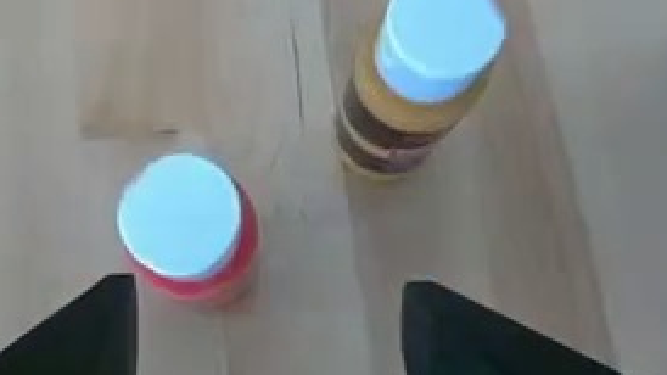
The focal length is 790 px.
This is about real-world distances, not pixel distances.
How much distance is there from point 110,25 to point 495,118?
13.8 cm

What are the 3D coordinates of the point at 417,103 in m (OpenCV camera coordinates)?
(0.019, -0.020, 0.192)

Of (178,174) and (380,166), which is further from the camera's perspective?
(380,166)

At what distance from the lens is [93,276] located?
25.7cm

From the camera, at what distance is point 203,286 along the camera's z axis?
180 millimetres

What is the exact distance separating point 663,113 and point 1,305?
0.759ft

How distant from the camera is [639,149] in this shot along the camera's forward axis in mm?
282

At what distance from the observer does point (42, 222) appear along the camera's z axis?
0.847ft

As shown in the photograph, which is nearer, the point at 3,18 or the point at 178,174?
the point at 178,174

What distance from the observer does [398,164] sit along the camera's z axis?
245mm

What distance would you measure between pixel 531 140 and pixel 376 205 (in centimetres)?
5.7

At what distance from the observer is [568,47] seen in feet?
0.939

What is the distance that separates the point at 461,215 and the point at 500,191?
15 millimetres

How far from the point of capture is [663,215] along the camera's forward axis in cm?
27.8

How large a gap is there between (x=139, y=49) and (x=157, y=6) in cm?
1.8

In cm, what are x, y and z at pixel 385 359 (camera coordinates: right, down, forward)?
(1.5, 5.5, 26.2)

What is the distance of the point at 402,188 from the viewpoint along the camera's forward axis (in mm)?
273

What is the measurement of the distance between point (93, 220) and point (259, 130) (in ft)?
0.212

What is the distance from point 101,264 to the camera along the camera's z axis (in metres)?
0.258

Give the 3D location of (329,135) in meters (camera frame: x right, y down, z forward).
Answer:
(-0.003, -0.018, 0.274)
